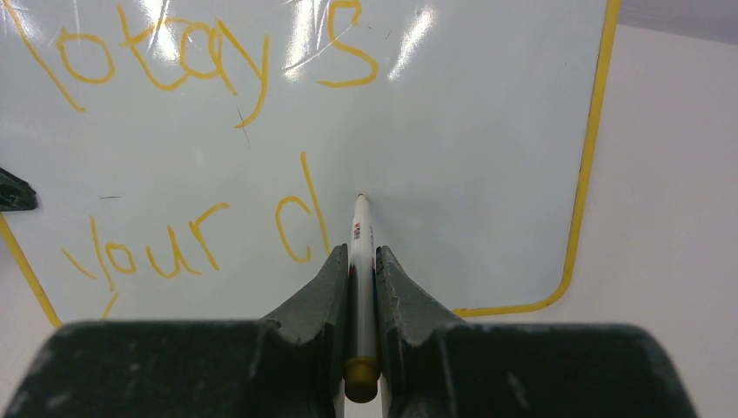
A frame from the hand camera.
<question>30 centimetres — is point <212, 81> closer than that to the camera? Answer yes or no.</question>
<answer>yes</answer>
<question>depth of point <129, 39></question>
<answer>18.3 centimetres</answer>
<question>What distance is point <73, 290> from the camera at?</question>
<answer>24.5 centimetres</answer>
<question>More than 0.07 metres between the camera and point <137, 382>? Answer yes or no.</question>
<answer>no</answer>
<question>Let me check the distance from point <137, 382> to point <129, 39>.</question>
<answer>20.5 centimetres</answer>
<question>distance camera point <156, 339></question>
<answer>3.3 centimetres</answer>
